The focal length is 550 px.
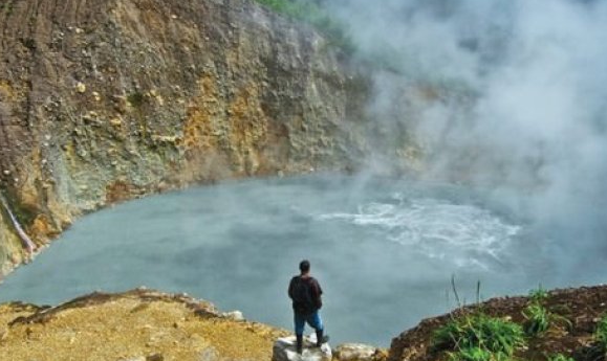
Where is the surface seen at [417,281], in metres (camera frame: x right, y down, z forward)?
(3.72, 3.30, 17.84)

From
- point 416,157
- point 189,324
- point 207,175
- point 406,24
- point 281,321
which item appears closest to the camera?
point 189,324

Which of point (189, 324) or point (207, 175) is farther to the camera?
point (207, 175)

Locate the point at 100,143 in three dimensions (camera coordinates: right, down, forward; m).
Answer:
(-9.28, -1.69, 25.07)

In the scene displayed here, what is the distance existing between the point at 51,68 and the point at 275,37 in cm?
1494

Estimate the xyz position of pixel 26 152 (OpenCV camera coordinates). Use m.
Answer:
(-10.53, -1.09, 20.92)

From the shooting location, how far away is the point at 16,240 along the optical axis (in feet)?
59.8

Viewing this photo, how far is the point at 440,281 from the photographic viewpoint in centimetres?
1790

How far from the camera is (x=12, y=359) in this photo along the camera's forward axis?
952cm

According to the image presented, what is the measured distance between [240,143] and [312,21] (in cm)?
1438

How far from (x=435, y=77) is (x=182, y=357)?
117ft

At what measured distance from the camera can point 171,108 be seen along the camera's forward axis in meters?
28.9

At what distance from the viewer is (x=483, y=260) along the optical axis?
21141mm

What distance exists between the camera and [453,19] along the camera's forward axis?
52488mm

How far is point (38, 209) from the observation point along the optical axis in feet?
65.4

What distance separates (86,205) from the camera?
2358 centimetres

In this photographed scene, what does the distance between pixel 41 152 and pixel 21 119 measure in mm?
1625

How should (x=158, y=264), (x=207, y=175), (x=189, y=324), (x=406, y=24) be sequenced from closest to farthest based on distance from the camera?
(x=189, y=324) → (x=158, y=264) → (x=207, y=175) → (x=406, y=24)

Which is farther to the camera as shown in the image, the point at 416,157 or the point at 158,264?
the point at 416,157

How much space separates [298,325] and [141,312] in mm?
4717

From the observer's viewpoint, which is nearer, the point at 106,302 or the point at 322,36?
the point at 106,302

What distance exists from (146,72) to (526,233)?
20.4m

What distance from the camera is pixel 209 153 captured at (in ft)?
99.4
